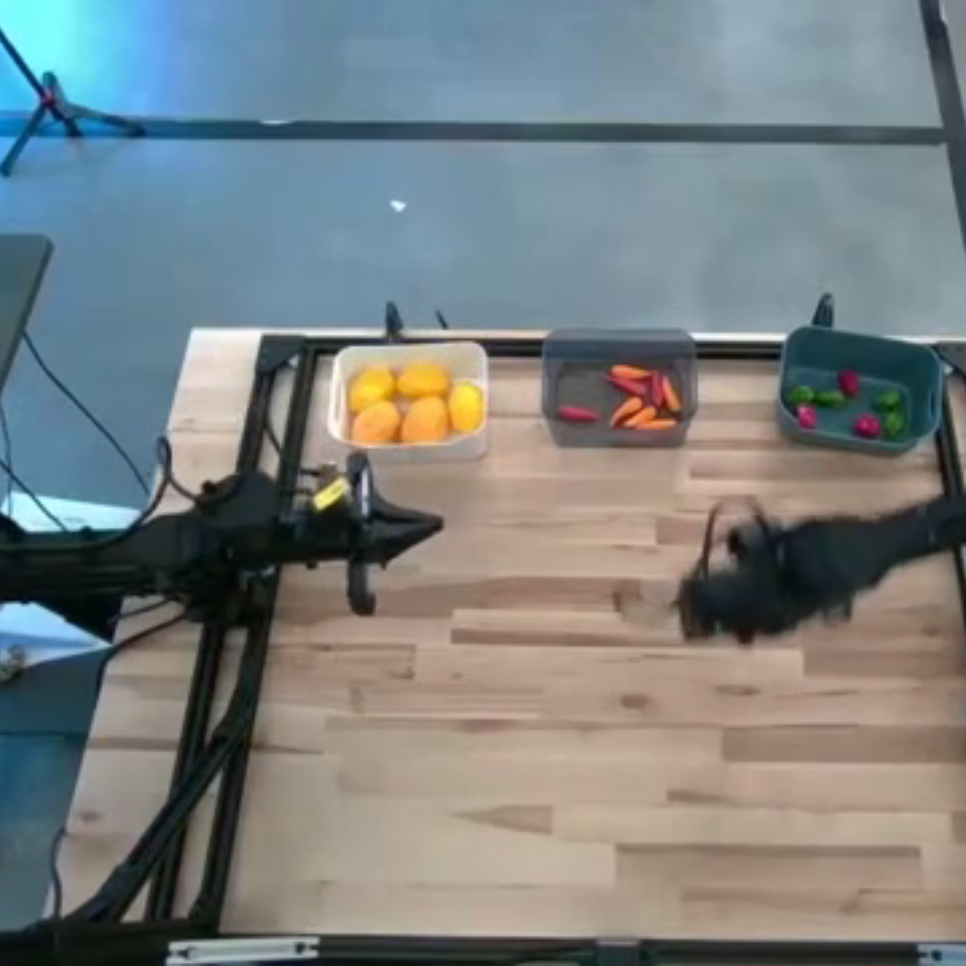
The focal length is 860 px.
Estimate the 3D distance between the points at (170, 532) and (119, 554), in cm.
4.9
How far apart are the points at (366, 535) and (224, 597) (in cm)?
18.0
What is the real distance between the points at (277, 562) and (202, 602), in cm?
11.0
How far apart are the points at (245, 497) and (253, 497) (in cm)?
0.7
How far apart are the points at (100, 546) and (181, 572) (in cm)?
7.8
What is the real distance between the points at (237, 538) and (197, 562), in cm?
7.1
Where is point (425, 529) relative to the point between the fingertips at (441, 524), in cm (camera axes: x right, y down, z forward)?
-1.5, 0.5, -1.2
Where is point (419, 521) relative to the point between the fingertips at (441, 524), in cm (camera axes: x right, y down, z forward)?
-2.2, -0.3, -0.7
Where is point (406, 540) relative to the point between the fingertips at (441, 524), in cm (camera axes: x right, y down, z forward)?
-3.5, 1.7, -0.9
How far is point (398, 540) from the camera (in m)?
0.908
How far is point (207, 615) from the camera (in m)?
0.947
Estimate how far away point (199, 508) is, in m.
0.800
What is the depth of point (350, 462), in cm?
92.5
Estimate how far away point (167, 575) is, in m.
0.854
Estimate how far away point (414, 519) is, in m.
0.909
